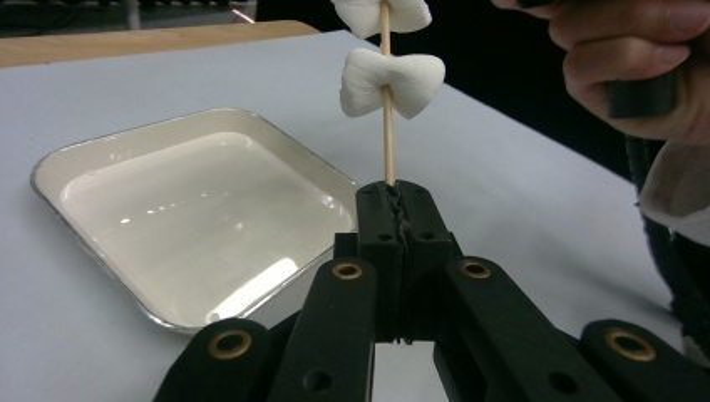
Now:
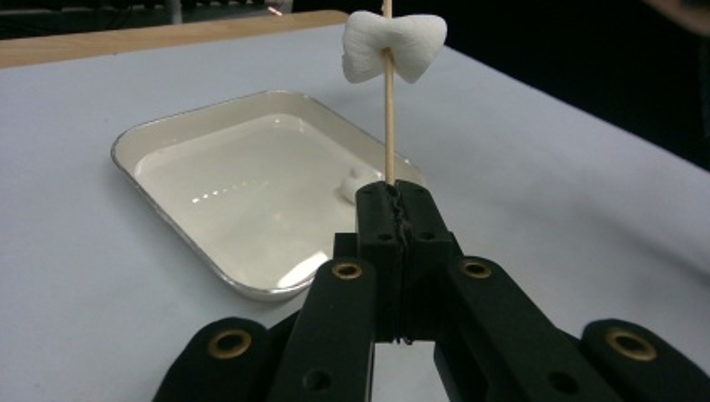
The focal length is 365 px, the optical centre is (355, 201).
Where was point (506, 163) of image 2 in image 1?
[456, 181]
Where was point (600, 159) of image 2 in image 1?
[545, 176]
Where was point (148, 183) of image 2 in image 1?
[74, 209]
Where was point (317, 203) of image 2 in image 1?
[260, 228]
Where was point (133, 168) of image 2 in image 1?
[57, 193]
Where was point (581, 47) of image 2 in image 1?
[534, 64]
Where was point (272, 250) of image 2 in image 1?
[208, 280]
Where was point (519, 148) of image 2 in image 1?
[470, 165]
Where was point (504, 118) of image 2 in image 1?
[457, 135]
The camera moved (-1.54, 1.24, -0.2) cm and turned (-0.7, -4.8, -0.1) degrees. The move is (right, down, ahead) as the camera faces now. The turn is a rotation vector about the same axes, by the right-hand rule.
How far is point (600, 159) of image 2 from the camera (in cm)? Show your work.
Same point in image 1: (545, 176)
Lens distortion: small
Corrected for the turn = (545, 176) rotated by (0.7, 4.8, 0.1) degrees = (586, 171)
Disparity in x = 586 - 600 = -14 px
Pixels from centre = 586 - 355 = 231 px
Depth = (focal length * move right - pixels from centre * move ahead) / disparity = (365 * (-1.54) - 231 * (-0.2)) / (-14) = (-562.1 - (-46.2)) / (-14) = -515.9 / (-14) = 36.9 cm
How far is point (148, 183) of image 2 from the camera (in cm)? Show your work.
Same point in image 1: (74, 209)
Lens distortion: small
Corrected for the turn = (74, 209) rotated by (0.7, 4.8, 0.1) degrees = (120, 204)
Disparity in x = 120 - 148 = -28 px
Pixels from centre = 120 - 355 = -235 px
Depth = (focal length * move right - pixels from centre * move ahead) / disparity = (365 * (-1.54) - (-235) * (-0.2)) / (-28) = (-562.1 - 47) / (-28) = -609.1 / (-28) = 21.8 cm
